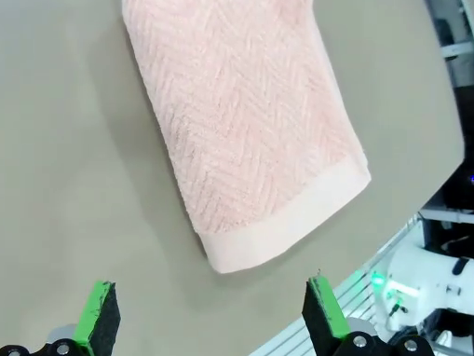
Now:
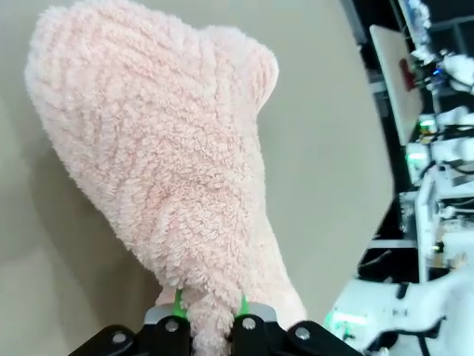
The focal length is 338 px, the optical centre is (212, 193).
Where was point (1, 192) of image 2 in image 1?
out of view
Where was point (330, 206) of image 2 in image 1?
hidden
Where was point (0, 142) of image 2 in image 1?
[0, 87]
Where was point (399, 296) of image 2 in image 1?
[455, 272]
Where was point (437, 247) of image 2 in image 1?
out of view
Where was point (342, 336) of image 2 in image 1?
[394, 307]
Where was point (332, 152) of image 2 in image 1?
[372, 100]
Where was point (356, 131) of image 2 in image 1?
[411, 82]
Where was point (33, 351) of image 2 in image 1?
[13, 245]
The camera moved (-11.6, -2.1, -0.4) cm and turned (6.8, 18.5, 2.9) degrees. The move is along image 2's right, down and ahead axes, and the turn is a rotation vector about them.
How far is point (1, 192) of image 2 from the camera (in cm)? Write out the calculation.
Match in image 1: out of view, so can't triangulate
Depth: about 17.4 cm
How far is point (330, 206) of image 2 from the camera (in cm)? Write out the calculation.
Match in image 1: hidden, so can't triangulate
Depth: about 47.9 cm
